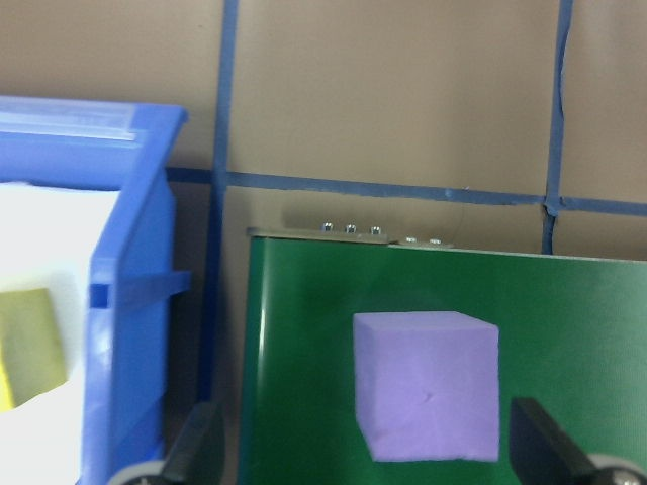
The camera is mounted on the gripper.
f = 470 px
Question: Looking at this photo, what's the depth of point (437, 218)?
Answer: 371 millimetres.

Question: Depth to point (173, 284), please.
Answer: 309 millimetres.

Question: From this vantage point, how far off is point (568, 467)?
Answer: 106 millimetres.

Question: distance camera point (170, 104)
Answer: 365 millimetres.

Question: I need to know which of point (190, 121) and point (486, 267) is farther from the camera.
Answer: Point (190, 121).

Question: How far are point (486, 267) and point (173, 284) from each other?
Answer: 197 millimetres.

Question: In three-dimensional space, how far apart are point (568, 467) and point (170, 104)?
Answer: 352 millimetres.

